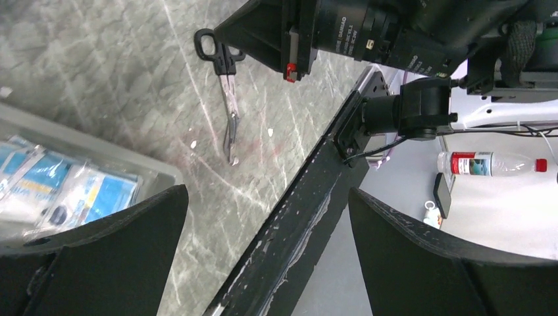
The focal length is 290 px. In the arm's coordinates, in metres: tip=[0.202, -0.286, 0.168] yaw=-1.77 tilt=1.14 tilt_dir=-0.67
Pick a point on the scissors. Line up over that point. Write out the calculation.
Scissors: pixel (224, 59)
Spot straight below the gripper: (154, 184)
Error right in the image ≈ 0.067 m
Error up in the image ≈ 0.135 m
Image right, in the arm's axes = (cos(yaw), sin(yaw)) = (cos(-1.77), sin(-1.77)) = (-0.198, -0.980)
Image up, in the arm's axes = (-sin(yaw), cos(yaw)) = (0.980, -0.198)
Move = error right × image right + error up × image up = 0.067 × (-0.198, -0.980) + 0.135 × (0.980, -0.198) = (0.119, -0.092) m
Goal = tip + move = (0.202, -0.286) + (0.119, -0.092) = (0.321, -0.378) m
Length of the move = √(0.119² + (-0.092)²) = 0.150 m
Already lined up (within 0.02 m)? 0.150 ≥ 0.02, so no
